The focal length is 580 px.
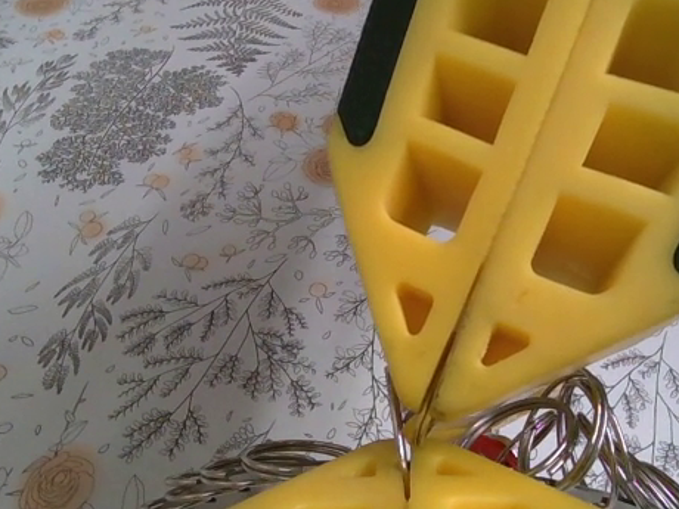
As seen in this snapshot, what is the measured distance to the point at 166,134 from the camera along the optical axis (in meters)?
0.380

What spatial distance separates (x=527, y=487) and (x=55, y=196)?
0.334m

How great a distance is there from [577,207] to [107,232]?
30.1 cm

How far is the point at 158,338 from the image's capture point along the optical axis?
0.280 meters

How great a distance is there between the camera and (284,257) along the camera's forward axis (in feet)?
1.030

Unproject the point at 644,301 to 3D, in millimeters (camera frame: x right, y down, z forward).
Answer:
(34, 5, 62)

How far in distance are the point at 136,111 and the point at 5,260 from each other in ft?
0.443

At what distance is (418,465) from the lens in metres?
0.079

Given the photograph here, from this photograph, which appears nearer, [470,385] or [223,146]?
[470,385]

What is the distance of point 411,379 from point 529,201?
0.027 metres

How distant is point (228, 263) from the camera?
1.019 feet

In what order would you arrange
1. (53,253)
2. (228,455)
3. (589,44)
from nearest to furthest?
(589,44), (228,455), (53,253)

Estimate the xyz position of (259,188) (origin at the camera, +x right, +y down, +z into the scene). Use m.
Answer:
(-0.047, -0.039, 0.349)

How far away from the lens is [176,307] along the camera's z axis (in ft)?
0.960

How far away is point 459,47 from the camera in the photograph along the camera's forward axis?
6.8 cm

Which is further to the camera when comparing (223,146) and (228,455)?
(223,146)

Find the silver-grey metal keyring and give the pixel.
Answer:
[403, 443]

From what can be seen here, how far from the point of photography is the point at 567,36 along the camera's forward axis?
63 millimetres
